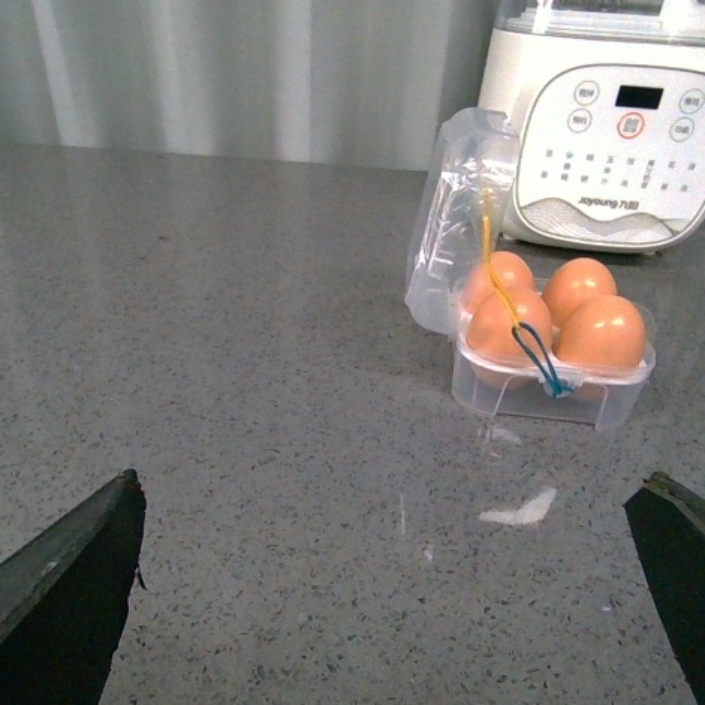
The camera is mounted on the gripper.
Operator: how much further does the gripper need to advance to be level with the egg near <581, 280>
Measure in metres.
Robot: 0.236 metres
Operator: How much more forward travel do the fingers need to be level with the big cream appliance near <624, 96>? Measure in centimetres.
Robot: 39.9 centimetres
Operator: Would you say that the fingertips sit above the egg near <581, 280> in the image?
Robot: no
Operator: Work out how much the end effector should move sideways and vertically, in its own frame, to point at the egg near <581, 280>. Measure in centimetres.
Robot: right 13.1 centimetres, then down 5.5 centimetres
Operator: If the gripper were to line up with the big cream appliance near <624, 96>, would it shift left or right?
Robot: right
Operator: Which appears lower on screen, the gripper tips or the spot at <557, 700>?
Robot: the spot at <557, 700>
